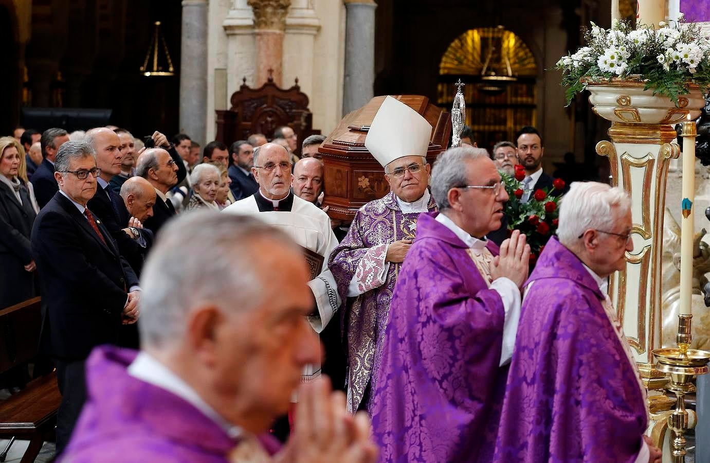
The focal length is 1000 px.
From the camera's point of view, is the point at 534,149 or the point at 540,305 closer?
the point at 540,305

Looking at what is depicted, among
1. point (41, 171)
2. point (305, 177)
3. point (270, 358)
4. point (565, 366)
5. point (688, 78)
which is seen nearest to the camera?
point (270, 358)

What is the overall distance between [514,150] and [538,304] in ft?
16.5

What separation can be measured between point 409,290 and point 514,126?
1902 cm

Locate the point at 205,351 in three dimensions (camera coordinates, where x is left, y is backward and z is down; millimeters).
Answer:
(201, -1342, 162)

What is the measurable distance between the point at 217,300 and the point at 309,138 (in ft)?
19.3

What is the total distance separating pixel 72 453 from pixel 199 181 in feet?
17.6

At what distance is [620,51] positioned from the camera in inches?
158

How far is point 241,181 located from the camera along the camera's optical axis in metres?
8.48

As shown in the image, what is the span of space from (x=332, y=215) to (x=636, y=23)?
210 cm

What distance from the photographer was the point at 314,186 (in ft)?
19.0

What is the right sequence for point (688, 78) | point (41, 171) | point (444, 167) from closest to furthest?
point (444, 167), point (688, 78), point (41, 171)

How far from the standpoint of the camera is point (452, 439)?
3184mm

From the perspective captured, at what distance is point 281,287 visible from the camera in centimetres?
138

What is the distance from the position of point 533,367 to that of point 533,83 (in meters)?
19.1

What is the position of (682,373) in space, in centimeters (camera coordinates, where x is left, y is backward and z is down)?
(-114, -348, 49)

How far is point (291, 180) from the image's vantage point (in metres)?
5.80

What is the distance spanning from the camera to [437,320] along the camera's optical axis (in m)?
3.15

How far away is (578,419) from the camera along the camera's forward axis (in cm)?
282

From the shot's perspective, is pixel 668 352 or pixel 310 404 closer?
pixel 310 404

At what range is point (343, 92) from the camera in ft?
42.6

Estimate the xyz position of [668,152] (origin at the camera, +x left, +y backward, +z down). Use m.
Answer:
(-1.34, -4.25, -0.34)

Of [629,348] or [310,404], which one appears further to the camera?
[629,348]
